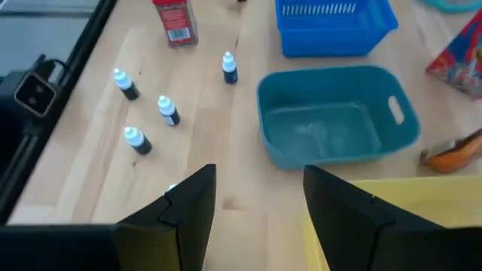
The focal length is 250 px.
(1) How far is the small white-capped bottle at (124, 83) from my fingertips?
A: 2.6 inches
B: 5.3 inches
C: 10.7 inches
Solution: C
